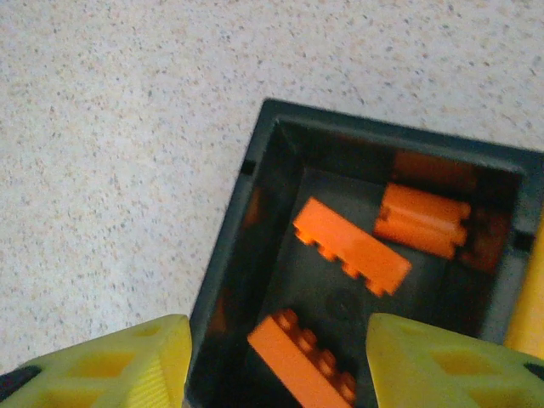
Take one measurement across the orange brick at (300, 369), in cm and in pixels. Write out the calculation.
Real span ≈ 2.8 cm
Edge pixels: (284, 384), (322, 350)
Apparent span = sqrt((322 - 284)^2 + (384 - 350)^2) = 51 px
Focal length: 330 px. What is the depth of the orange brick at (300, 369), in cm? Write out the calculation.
Distance from the camera = focal length * real span / apparent span = 330 * 2.8 / 51 = 18.1 cm
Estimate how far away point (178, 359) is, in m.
0.08
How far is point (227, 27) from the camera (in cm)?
26.2
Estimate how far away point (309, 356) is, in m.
0.18
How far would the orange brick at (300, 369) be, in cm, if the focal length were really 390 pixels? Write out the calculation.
Distance from the camera = focal length * real span / apparent span = 390 * 2.8 / 51 = 21.4 cm
